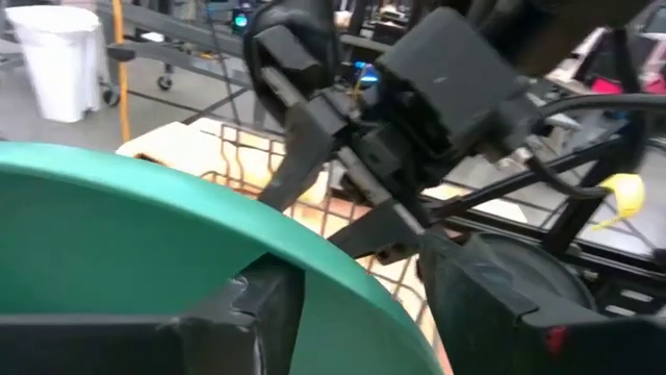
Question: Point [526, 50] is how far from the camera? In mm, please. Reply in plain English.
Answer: 166 mm from the camera.

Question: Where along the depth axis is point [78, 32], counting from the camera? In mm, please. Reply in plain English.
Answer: Roughly 1958 mm.

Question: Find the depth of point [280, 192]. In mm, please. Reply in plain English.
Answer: The camera is 172 mm from point [280, 192].

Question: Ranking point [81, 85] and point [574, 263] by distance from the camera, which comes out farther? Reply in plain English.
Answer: Point [81, 85].

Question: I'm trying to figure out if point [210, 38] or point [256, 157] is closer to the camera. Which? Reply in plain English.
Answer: It's point [256, 157].

